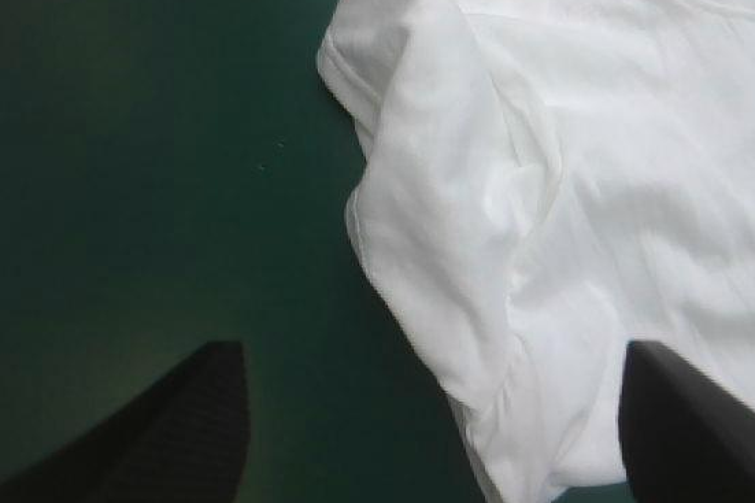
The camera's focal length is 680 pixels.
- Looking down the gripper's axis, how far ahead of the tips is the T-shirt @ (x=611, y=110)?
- Around 20.5cm forward.
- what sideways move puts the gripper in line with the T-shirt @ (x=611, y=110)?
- It comes to 8.3cm right.
